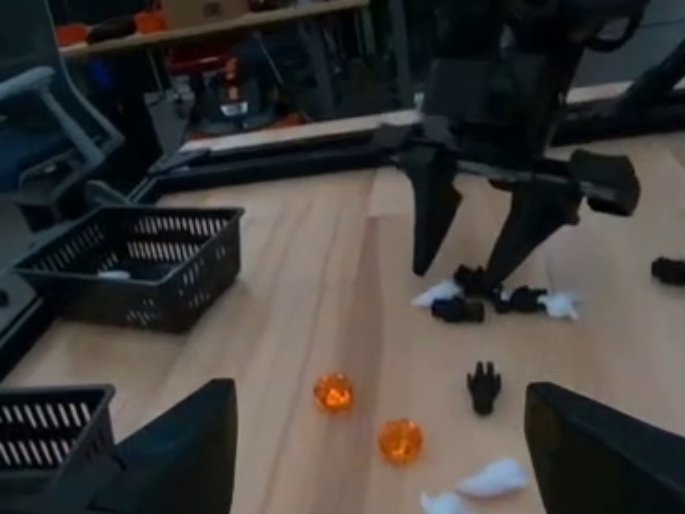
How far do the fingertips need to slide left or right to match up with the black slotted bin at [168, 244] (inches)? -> 6.8 in to the left.
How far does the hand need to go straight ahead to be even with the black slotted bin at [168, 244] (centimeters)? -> That'd be 40.8 cm.
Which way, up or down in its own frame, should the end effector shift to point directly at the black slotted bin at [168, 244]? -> Move down.
